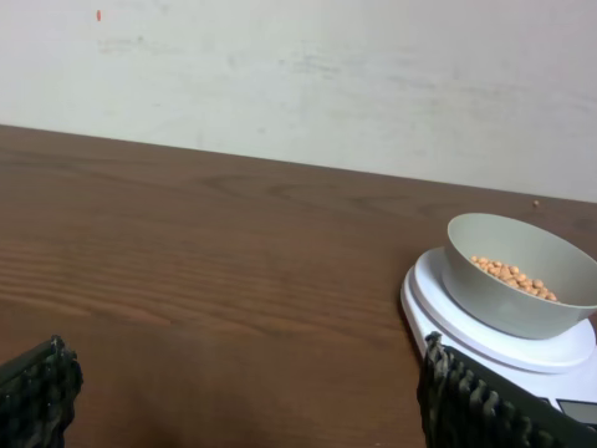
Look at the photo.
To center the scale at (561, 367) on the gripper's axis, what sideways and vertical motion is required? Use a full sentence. To center the scale at (561, 367) on the tool axis, the gripper moves 22.5 cm to the right and 15.0 cm down.
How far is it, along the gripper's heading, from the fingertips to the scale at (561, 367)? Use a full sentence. Depth-wise, along the approach, the scale at (561, 367) lies in front of the fingers by 14.6 cm.
